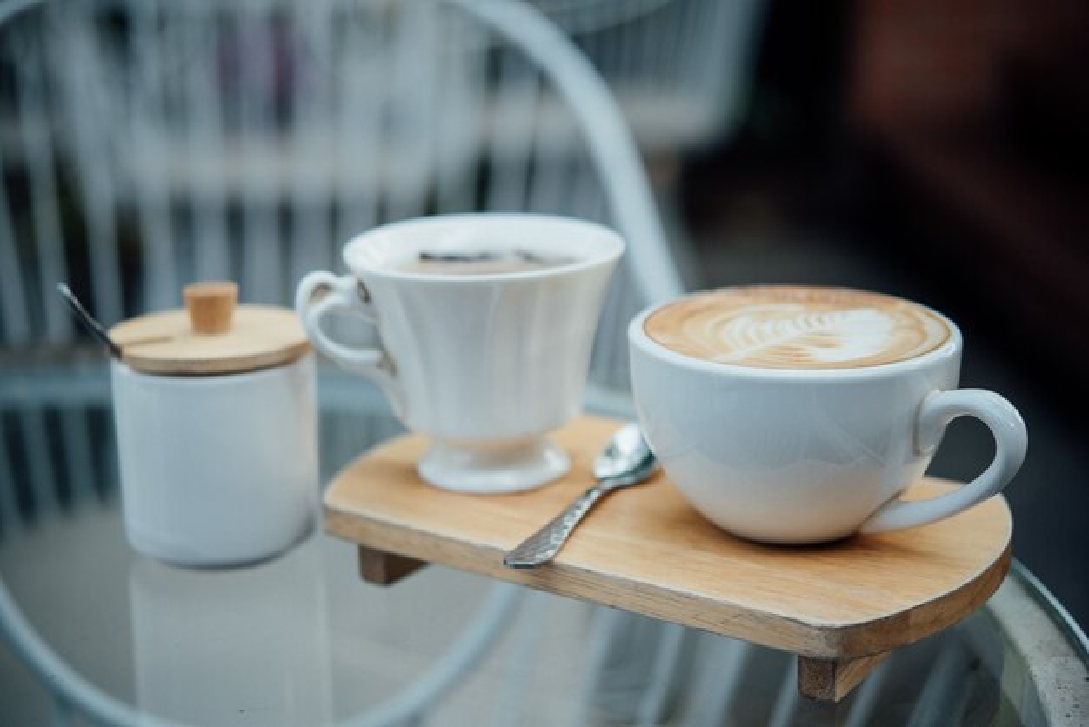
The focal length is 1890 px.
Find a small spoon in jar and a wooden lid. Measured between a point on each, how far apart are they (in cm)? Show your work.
Small spoon in jar: pixel (89, 320), depth ≈ 68.7 cm
Wooden lid: pixel (211, 336), depth ≈ 68.8 cm
Gap across the image ≈ 4.4 cm
Depth gap = 68.8 - 68.7 = 0.1 cm
Straight-line distance = √(gap across the image² + depth gap²) = √(4.4² + 0.1²) = 4.4 cm
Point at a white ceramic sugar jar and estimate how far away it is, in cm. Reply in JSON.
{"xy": [214, 430], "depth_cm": 66.6}
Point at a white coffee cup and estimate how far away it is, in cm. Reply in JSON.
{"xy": [813, 439], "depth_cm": 59.5}
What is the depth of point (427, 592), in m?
0.685
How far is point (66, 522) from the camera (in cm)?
74.9
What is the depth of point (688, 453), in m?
0.616
